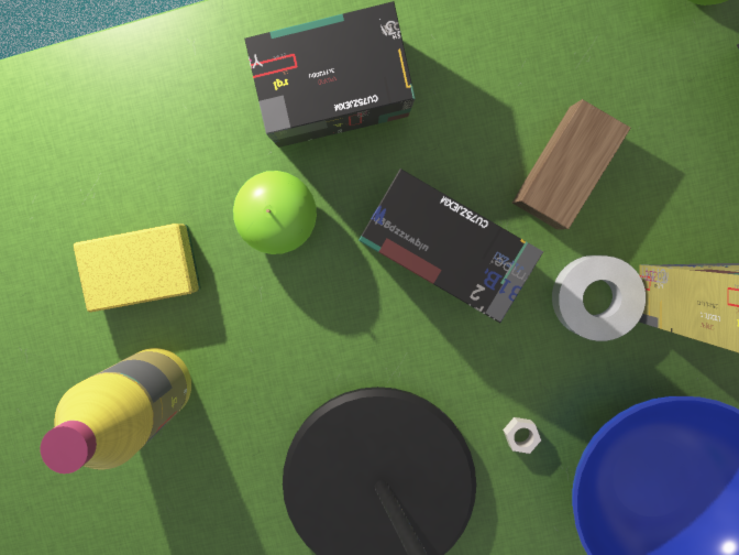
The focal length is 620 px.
Prompt: Compute the depth of the bottle at pixel (116, 412) in camera coordinates.
Response: Judging by eye, the bottle at pixel (116, 412) is 0.408 metres from the camera.

Prompt: how far away is the sponge at pixel (136, 267) from the camera in this shot
Response: In camera coordinates, the sponge at pixel (136, 267) has a depth of 0.506 metres.

Prompt: Need depth of the box at pixel (331, 75) from the camera.
Response: Relative to the camera, the box at pixel (331, 75) sits at a depth of 0.461 metres.

Prompt: Does the gap between the lens and the surface at (293, 123) exceed 1 metre? True or false?
Response: false

